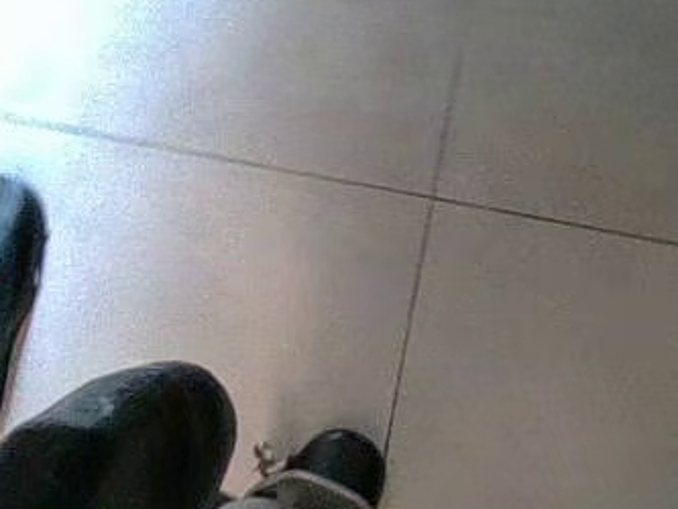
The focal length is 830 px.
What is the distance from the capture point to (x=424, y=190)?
1.941 feet

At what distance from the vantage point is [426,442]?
22.82 inches

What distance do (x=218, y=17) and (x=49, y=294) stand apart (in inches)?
9.16

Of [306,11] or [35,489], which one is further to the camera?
[306,11]

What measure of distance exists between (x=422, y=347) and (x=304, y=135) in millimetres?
174

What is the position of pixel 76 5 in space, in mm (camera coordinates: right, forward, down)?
(-187, 622, -178)

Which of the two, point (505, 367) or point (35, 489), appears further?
point (505, 367)

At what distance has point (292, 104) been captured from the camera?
1.981 feet

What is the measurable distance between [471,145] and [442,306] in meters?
0.117

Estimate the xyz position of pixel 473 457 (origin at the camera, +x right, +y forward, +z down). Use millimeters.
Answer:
(97, 577, 146)

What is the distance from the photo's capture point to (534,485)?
1.879 ft

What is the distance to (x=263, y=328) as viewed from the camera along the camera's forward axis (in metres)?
0.594

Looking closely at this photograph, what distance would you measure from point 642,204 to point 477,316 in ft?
0.475

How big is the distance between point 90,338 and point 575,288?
1.150 feet

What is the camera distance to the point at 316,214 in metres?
0.597

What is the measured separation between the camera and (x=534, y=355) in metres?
0.579

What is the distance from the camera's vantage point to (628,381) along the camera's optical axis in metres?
0.575

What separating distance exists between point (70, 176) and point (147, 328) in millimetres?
123

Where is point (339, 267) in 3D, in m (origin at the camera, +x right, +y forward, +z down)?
(0.001, 0.593, 0.011)

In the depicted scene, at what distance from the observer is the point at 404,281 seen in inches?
23.15
